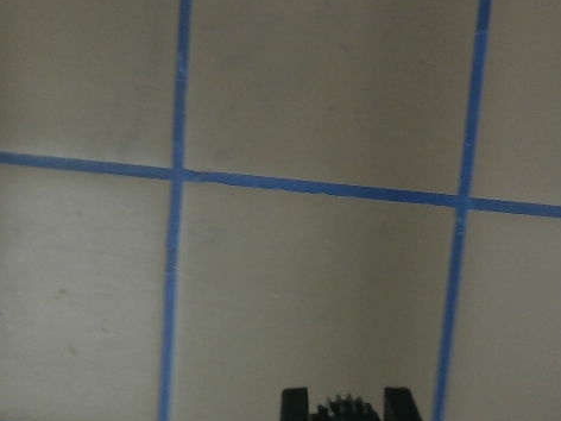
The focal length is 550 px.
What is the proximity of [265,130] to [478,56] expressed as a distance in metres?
0.181

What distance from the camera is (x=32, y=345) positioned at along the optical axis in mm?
496

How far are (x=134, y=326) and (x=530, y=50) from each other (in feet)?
1.319

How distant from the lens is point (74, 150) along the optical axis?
47.5 centimetres

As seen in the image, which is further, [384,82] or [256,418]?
[256,418]

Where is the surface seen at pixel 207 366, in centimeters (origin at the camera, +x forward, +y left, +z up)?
(48.4, 6.4, -13.7)

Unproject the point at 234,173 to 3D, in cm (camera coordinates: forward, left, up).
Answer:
(46.6, 3.8, 3.1)

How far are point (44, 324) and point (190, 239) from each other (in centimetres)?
15.2

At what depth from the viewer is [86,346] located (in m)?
0.492

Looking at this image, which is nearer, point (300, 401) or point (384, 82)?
point (300, 401)

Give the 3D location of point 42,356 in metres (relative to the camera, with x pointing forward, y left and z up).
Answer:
(0.496, 0.211, -0.129)

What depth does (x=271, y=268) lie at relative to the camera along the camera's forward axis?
47.1cm

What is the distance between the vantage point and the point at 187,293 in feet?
1.572

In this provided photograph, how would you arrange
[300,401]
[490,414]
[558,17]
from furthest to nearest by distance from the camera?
1. [490,414]
2. [558,17]
3. [300,401]

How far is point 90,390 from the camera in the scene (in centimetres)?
49.6

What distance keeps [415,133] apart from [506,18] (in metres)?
0.115

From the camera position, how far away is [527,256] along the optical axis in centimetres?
45.2

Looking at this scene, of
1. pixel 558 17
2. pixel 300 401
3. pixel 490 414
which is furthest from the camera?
pixel 490 414

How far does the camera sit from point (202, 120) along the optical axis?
1.521 ft

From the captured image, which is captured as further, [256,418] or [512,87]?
[256,418]

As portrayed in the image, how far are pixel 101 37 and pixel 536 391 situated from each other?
0.472 meters

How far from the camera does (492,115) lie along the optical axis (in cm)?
44.3

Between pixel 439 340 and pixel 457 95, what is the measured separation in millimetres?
205
